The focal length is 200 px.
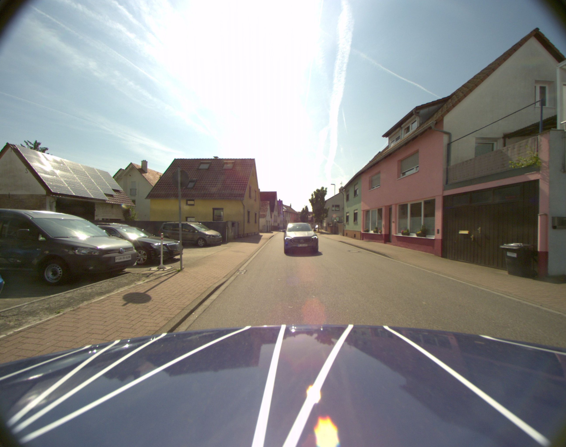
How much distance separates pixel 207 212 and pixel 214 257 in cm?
1042

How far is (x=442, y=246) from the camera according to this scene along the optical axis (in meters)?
8.86

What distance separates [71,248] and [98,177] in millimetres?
24875

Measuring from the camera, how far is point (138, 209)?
100ft

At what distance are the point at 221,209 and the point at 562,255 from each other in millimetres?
19139

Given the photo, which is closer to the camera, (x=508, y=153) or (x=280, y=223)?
(x=508, y=153)

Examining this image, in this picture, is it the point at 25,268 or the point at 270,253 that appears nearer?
the point at 25,268

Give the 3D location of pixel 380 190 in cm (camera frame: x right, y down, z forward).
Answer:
(706, -257, 1461)

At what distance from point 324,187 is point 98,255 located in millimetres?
36233

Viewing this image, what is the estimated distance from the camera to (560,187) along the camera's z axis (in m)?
5.31

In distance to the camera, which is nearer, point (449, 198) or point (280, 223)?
point (449, 198)

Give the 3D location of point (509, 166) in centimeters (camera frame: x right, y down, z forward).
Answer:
(720, -189, 636)

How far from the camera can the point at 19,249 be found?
13.1 ft

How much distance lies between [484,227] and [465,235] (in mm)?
776

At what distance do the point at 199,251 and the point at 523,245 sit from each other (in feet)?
44.8

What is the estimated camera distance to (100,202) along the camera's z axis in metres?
20.0

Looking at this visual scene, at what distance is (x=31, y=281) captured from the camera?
3791 mm

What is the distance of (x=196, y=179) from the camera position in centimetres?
2102

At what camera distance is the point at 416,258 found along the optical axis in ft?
30.1

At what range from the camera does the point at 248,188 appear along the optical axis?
20.9m

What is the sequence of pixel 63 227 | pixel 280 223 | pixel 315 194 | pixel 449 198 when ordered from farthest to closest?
pixel 280 223, pixel 315 194, pixel 449 198, pixel 63 227

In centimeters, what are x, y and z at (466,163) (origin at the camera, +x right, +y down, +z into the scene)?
(722, -246, 786)

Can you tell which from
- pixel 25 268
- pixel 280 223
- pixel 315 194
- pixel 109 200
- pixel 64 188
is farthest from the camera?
pixel 280 223
